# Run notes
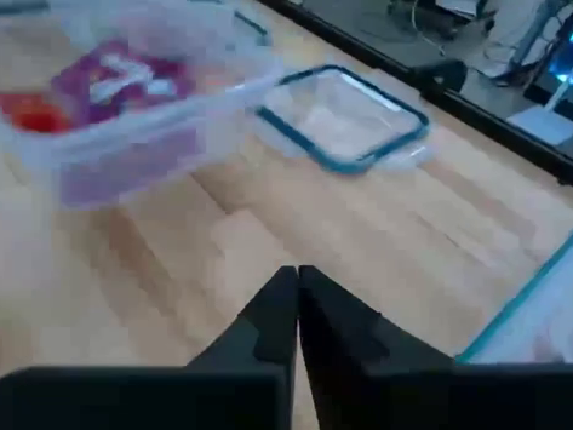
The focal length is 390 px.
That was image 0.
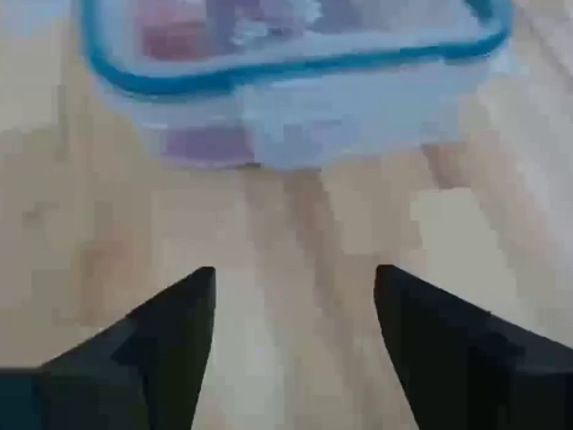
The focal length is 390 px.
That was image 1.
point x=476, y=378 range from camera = 3 inches.
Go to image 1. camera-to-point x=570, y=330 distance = 8 inches.
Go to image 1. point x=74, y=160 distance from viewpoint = 8 inches.
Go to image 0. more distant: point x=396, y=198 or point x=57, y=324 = Point x=396, y=198.
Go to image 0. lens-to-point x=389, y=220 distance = 14 inches.
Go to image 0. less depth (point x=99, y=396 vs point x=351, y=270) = Point x=99, y=396.
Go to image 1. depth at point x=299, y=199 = 8 inches.
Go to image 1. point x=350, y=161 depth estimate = 9 inches.
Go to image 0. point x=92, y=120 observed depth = 9 inches.
